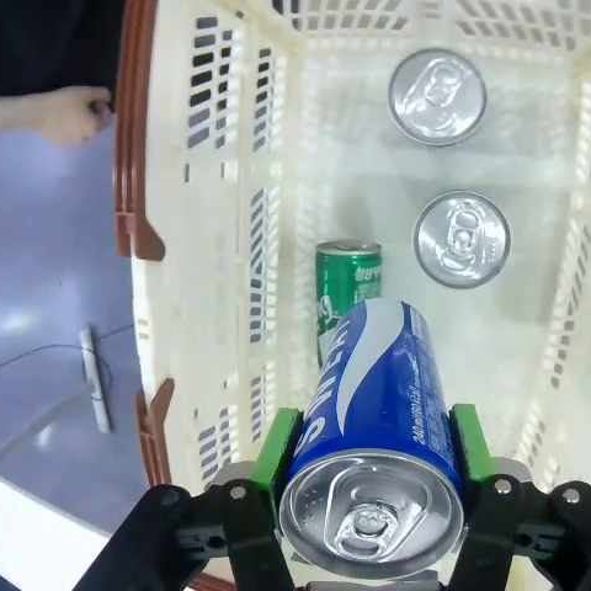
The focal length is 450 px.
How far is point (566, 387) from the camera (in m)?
0.269
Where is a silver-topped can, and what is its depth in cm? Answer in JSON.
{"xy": [463, 239], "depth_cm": 22.0}
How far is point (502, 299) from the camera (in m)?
0.349
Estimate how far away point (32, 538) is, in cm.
72.8
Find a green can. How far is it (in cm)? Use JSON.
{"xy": [347, 286], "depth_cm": 32.5}
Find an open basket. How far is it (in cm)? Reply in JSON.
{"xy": [140, 184], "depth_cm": 18.0}
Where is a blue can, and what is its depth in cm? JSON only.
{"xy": [373, 419], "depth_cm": 11.1}
